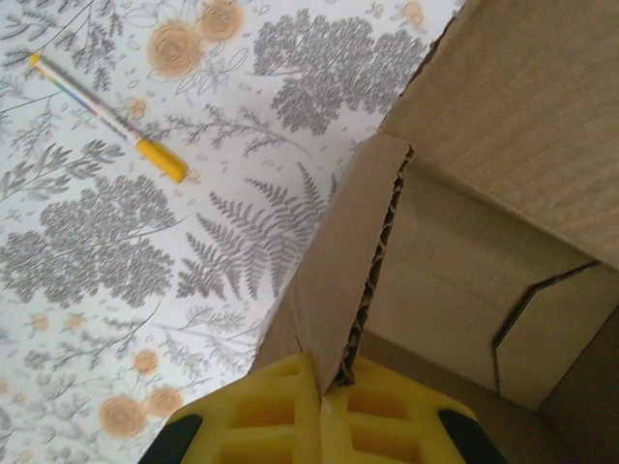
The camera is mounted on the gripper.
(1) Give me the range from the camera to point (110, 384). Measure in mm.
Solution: 320 mm
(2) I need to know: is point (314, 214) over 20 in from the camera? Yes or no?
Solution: No
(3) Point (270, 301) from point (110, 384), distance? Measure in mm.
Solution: 158 mm
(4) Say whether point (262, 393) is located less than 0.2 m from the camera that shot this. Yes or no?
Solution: Yes
